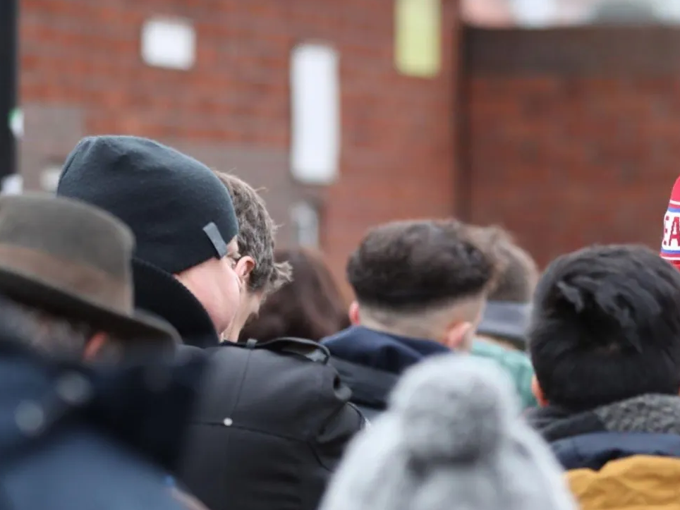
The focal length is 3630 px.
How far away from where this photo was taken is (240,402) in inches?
259

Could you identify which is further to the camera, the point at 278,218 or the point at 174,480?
the point at 278,218

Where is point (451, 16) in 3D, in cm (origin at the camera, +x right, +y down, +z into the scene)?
(66, -142, 2165)

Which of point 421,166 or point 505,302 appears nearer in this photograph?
point 505,302

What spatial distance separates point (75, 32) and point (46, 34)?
1.17 ft

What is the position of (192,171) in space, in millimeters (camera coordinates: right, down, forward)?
(-273, -156, 6756)

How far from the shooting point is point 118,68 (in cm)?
1674

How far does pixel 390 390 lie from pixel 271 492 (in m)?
1.46

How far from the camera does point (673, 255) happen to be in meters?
7.66

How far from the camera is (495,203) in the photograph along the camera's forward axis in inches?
877

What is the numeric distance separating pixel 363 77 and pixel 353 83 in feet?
0.66

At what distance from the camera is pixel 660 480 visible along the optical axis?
5.24m

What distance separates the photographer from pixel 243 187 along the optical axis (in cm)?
747

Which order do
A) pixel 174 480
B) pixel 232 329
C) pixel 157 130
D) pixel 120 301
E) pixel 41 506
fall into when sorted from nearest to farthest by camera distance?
pixel 41 506, pixel 120 301, pixel 174 480, pixel 232 329, pixel 157 130

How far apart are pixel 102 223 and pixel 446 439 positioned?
59.2 inches

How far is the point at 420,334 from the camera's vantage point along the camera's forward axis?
8457 millimetres

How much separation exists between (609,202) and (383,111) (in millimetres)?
2089

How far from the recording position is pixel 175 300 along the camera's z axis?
254 inches

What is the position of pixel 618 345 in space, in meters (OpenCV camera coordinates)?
(0.41, 0.13, 5.38)

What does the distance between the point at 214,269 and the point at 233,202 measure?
66 cm

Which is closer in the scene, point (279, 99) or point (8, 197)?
point (8, 197)

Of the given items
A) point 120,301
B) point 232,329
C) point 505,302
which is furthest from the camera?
point 505,302

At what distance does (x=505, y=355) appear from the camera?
10.8 metres
